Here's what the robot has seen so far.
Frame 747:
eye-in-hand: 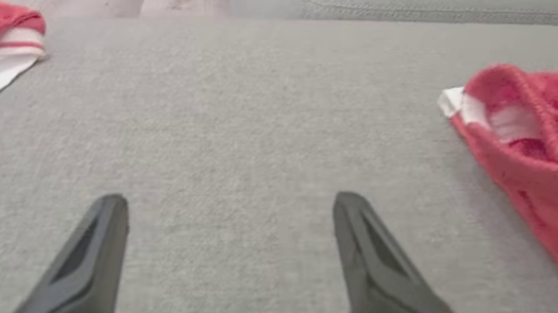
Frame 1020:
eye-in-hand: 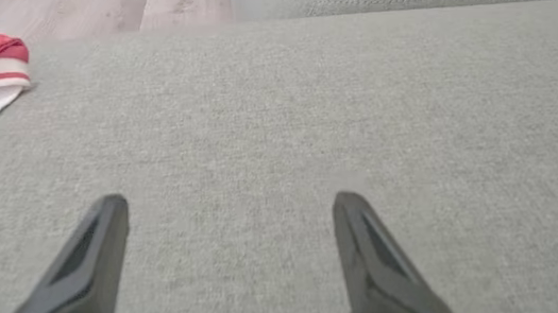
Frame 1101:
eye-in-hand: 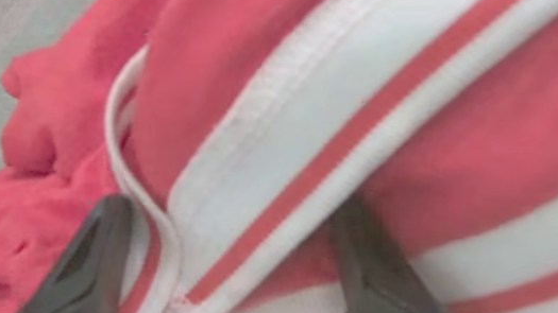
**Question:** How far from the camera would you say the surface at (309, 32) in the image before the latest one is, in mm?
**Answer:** Approx. 349 mm.

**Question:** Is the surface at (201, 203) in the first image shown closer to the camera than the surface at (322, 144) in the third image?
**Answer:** No.

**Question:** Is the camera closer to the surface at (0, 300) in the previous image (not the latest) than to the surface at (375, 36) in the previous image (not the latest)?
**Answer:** Yes.

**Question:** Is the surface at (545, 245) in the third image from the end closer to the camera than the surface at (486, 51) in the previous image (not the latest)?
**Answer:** Yes.

